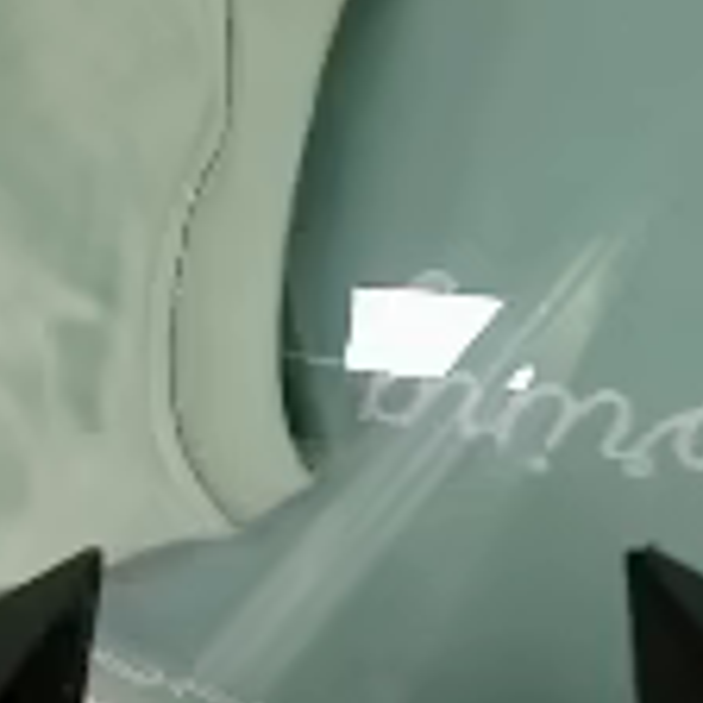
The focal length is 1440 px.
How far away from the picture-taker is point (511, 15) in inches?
8.81

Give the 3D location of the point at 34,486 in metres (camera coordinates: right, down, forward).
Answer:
(-0.078, 0.033, 0.355)

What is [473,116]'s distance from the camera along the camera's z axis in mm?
237

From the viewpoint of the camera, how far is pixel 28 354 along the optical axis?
0.338m

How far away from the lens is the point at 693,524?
0.255 m

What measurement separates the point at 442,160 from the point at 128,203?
7.8 centimetres

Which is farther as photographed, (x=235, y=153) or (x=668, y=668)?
(x=235, y=153)

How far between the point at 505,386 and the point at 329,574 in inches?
3.15

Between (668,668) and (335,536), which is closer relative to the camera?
(668,668)

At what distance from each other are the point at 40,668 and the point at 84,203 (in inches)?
5.98

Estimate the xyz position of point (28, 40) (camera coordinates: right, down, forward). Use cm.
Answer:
(-6.4, -6.1, 28.3)

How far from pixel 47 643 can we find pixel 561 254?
0.371 feet

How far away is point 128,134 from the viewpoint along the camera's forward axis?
0.926ft

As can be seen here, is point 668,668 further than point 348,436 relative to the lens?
No

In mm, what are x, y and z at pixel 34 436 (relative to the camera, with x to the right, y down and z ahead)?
(-77, 21, 349)

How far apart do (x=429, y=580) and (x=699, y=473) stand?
2.94 inches

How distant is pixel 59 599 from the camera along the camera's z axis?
17.5 cm

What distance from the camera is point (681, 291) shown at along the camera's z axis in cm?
23.2

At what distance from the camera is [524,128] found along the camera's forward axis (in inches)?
9.17

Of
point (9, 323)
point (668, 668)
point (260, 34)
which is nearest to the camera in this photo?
point (668, 668)

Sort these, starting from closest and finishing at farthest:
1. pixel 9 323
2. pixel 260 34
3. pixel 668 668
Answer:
pixel 668 668, pixel 260 34, pixel 9 323

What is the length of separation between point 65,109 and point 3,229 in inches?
1.75

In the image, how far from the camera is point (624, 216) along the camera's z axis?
23.1 centimetres
